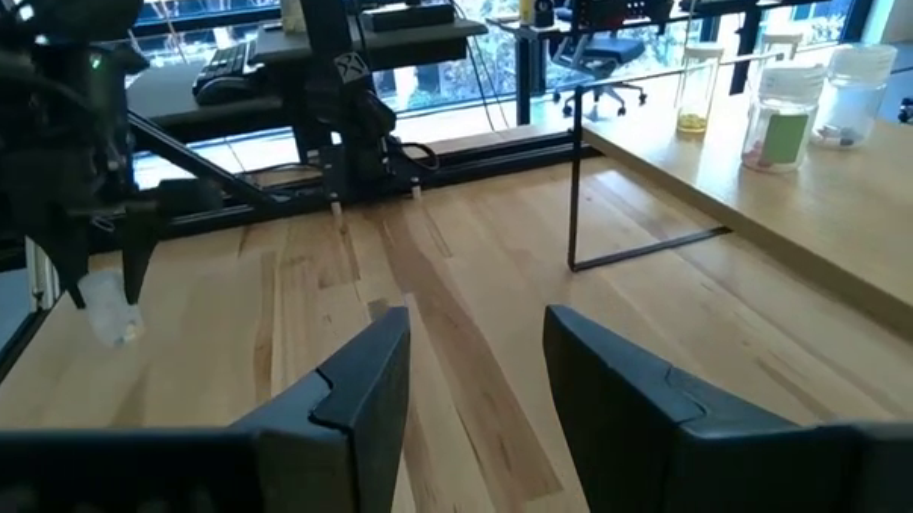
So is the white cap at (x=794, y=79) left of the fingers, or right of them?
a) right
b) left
a) right
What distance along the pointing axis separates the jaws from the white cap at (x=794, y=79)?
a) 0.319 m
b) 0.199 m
b) 0.199 m
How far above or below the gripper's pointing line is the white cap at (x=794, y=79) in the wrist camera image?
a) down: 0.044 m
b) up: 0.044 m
b) up: 0.044 m
